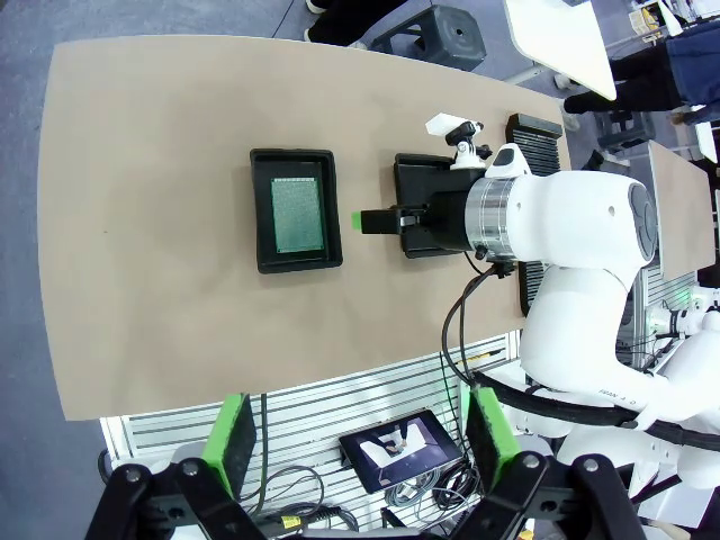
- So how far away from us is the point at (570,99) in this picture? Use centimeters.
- 235.9 centimeters
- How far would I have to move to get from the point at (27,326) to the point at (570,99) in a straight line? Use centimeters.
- 322.8 centimeters
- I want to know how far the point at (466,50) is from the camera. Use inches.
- 57.4 inches
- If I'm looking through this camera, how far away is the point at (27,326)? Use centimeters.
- 107.3 centimeters
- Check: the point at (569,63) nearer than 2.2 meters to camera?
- Yes
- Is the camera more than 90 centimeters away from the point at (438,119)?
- No
